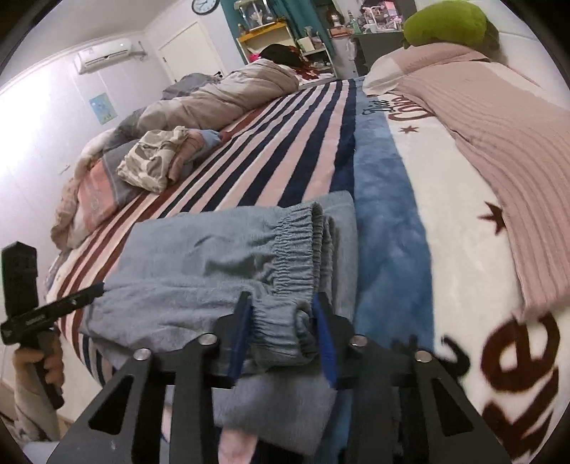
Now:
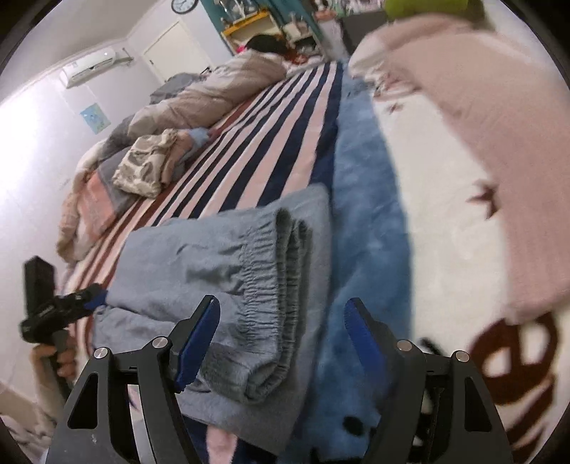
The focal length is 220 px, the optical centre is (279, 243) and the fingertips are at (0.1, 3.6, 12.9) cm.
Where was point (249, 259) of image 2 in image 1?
[283, 249]
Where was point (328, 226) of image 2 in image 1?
[356, 232]
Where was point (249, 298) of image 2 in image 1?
[280, 287]
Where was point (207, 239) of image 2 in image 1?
[234, 231]
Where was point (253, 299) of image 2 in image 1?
[284, 288]
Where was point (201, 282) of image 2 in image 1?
[223, 273]
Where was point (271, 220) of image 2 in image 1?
[308, 214]
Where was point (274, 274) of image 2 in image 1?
[311, 266]
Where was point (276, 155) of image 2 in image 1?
[293, 163]
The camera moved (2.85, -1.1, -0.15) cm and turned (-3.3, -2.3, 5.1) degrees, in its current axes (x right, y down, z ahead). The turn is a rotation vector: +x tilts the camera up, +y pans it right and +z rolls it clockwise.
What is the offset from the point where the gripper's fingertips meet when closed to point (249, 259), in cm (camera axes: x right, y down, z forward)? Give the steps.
Match in image 1: (283, 249)
Lens distortion: small
Corrected for the turn = (283, 249) rotated by (3.3, 2.3, -5.1) degrees = (292, 236)
Parallax in x = 292 - 249 = 43 px
Pixels from centre = 292 - 279 = 13 px
Depth = (focal length * move right - pixels from centre * move ahead) / parallax = (220 * 2.85 - 13 * (-0.15)) / 43 = (627 - (-1.95)) / 43 = 628.95 / 43 = 14.6 cm
Right of the camera = (x - centre x) * depth / focal length = (249 - 279) * 14.6 / 220 = -2.0 cm
Down from the camera = (y - centre y) * depth / focal length = (259 - 243) * 14.6 / 220 = 1.1 cm
From the fingertips = (right, down, depth) - fingertips = (-2.0, 1.1, 14.6) - (0.1, 3.6, 12.9) = (-2.1, -2.5, 1.7) cm
Would closing now pinch that exact spot? no
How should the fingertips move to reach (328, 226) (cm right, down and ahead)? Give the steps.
Match in image 1: (356, 232)
Lens distortion: small
Corrected for the turn = (356, 232) rotated by (3.3, 2.3, -5.1) degrees = (365, 212)
Parallax in x = 365 - 328 = 37 px
Pixels from centre = 365 - 279 = 86 px
Depth = (focal length * move right - pixels from centre * move ahead) / parallax = (220 * 2.85 - 86 * (-0.15)) / 37 = (627 - (-12.9)) / 37 = 639.9 / 37 = 17.3 cm
Right of the camera ~ 4.0 cm
Down from the camera ~ -1.4 cm
From the fingertips = (right, down, depth) - fingertips = (4.0, -1.4, 17.3) - (0.1, 3.6, 12.9) = (3.9, -5.0, 4.4) cm
Would closing now pinch that exact spot? no
